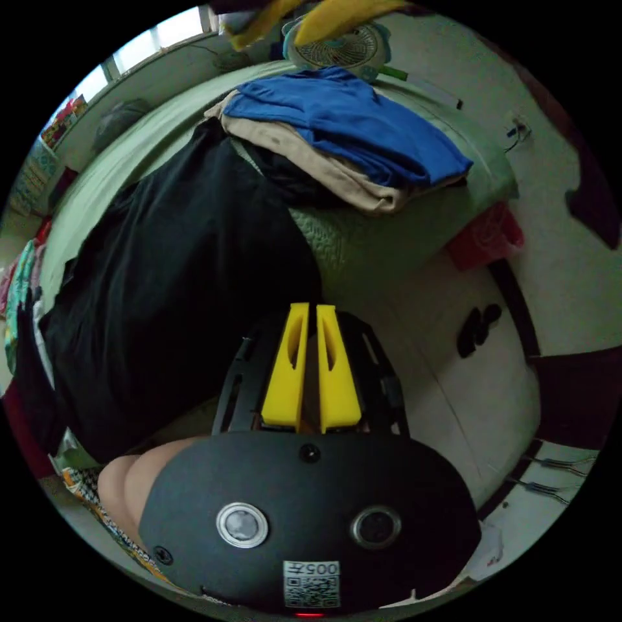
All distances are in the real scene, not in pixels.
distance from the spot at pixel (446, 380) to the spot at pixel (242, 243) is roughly 90.1 cm
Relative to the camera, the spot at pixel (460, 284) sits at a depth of 71.2 cm.
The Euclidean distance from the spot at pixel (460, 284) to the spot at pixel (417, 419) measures 65.9 cm.
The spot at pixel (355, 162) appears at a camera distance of 11.6 cm.
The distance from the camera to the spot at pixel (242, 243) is 14.8 cm.
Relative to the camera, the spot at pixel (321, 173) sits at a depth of 12.6 cm.
